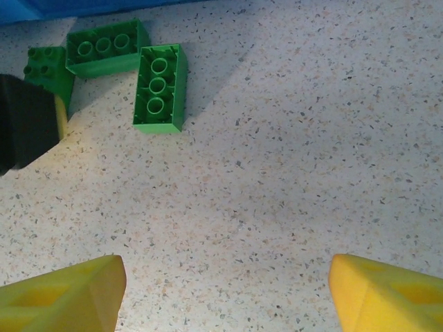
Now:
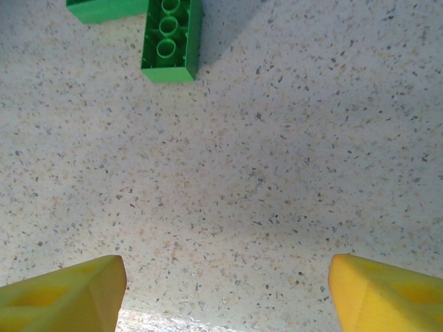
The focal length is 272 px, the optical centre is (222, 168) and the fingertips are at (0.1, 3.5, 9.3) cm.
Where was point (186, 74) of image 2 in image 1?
[173, 128]
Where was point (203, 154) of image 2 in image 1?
[189, 198]
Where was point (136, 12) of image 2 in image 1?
[128, 69]
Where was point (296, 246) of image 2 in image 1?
[274, 281]
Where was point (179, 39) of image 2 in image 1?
[167, 96]
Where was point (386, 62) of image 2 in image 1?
[347, 116]
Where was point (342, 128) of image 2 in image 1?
[312, 174]
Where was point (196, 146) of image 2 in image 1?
[183, 190]
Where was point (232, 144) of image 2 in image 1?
[215, 189]
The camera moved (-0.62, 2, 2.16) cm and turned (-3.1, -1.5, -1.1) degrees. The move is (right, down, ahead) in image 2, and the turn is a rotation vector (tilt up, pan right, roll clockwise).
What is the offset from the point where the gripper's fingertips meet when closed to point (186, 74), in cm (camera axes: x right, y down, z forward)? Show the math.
In image 1: (173, 128)
Lens distortion: small
With the camera's turn undone = (173, 128) rotated by (3.1, 1.5, 1.1) degrees = (181, 112)
Parallax in y = 112 - 74 = 38 px
Pixels from centre = 112 - 168 = -56 px
Depth = (focal length * move down - pixels from centre * move ahead) / parallax = (272 * 2 - (-56) * 2.16) / 38 = (544 - (-120.96)) / 38 = 664.96 / 38 = 17.5 cm
Right of the camera = (x - centre x) * depth / focal length = (186 - 222) * 17.5 / 272 = -2.3 cm
Down from the camera = (y - centre y) * depth / focal length = (74 - 168) * 17.5 / 272 = -6.0 cm
From the fingertips = (right, down, depth) - fingertips = (-2.3, -6.0, 17.5) - (0.1, 3.5, 9.3) = (-2.4, -9.5, 8.2) cm
Between the fingers? no
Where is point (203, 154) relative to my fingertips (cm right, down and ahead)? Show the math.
In image 1: (189, 198)
Lens distortion: small
With the camera's turn undone = (189, 198) rotated by (3.1, 1.5, 1.1) degrees = (196, 183)
Parallax in y = 183 - 154 = 29 px
Pixels from centre = 183 - 168 = 15 px
Depth = (focal length * move down - pixels from centre * move ahead) / parallax = (272 * 2 - 15 * 2.16) / 29 = (544 - 32.4) / 29 = 511.6 / 29 = 17.6 cm
Right of the camera = (x - centre x) * depth / focal length = (203 - 222) * 17.6 / 272 = -1.2 cm
Down from the camera = (y - centre y) * depth / focal length = (154 - 168) * 17.6 / 272 = -0.9 cm
From the fingertips = (right, down, depth) - fingertips = (-1.2, -0.9, 17.6) - (0.1, 3.5, 9.3) = (-1.3, -4.4, 8.3) cm
Between the fingers? no
